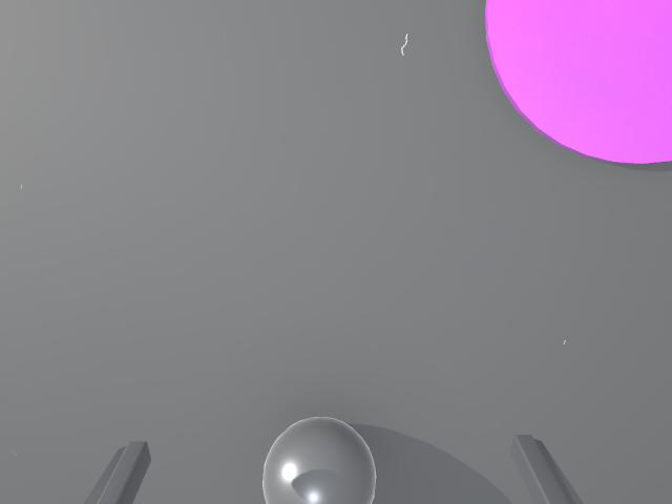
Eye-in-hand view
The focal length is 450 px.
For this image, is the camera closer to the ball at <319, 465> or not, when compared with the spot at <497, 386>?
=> Yes
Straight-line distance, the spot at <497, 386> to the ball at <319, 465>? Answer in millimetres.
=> 70 millimetres
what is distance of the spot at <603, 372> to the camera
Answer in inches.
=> 6.2 inches
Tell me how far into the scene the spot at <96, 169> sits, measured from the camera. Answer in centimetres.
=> 17.4 centimetres
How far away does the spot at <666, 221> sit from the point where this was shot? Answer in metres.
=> 0.146 metres
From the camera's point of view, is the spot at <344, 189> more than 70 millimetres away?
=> Yes
